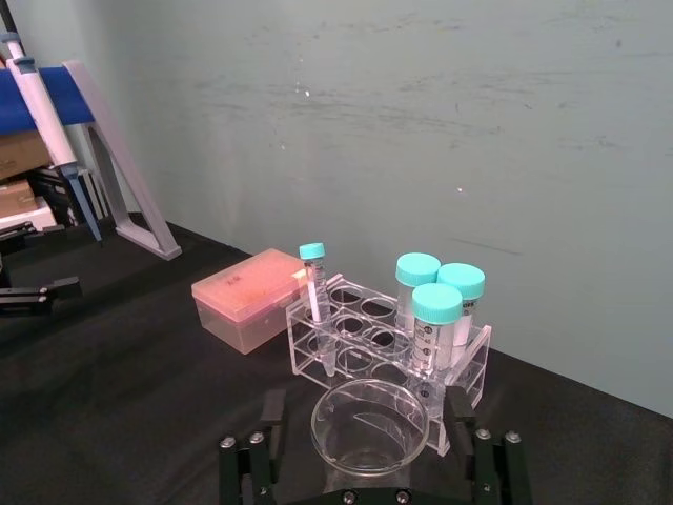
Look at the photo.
The spot at pixel (263,117) has a depth from the camera of 0.903 m.
Measured in 3D, the distance from the spot at pixel (138,73) to the spot at pixel (435,122) is 0.915 m.
Of the spot at pixel (435,122) and the spot at pixel (138,73), the more remote from the camera is the spot at pixel (138,73).
The depth of the spot at pixel (190,264) is 0.604 m.
When the spot at pixel (451,169) and the spot at pixel (174,300) are compared by camera distance, the farther is the spot at pixel (451,169).
The straight-line distance between the spot at pixel (174,300) and the spot at pixel (250,400) is 0.213 m.
The spot at pixel (250,400) sits 0.369 m from the camera.
